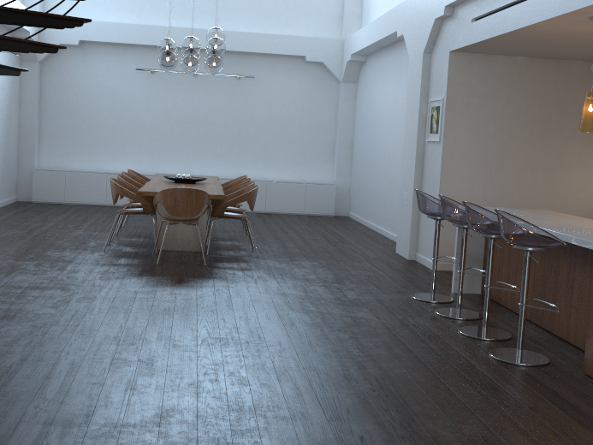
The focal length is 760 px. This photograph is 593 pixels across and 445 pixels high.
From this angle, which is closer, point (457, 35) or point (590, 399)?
point (590, 399)

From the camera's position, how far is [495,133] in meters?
8.74

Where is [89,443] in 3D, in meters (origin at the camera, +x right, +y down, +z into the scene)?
(-0.93, 0.99, 3.41)

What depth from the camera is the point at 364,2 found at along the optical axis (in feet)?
46.2

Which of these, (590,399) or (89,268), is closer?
(590,399)

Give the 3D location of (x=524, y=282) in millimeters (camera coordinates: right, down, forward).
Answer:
(1546, 409, 5205)

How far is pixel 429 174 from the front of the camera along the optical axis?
9.09 metres

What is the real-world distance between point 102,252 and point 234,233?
9.14ft

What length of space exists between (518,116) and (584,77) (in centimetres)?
91

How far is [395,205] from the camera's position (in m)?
11.3

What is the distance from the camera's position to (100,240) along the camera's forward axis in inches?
375

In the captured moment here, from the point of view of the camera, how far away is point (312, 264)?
8.73 metres

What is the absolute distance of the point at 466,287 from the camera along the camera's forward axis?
24.6 feet

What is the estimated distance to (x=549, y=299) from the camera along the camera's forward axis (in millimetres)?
6093

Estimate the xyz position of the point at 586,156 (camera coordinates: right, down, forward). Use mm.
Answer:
(3385, -776, 8909)

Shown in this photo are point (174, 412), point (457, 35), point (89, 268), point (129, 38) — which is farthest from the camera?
point (129, 38)

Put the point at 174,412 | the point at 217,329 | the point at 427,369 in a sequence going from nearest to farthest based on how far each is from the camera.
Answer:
the point at 174,412
the point at 427,369
the point at 217,329

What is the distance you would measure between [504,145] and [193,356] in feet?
17.3

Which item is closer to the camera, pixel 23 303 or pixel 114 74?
pixel 23 303

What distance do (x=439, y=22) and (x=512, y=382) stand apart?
5.31 meters

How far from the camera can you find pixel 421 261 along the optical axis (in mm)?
9240

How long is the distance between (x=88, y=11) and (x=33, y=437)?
1182 cm

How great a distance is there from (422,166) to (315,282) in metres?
2.60
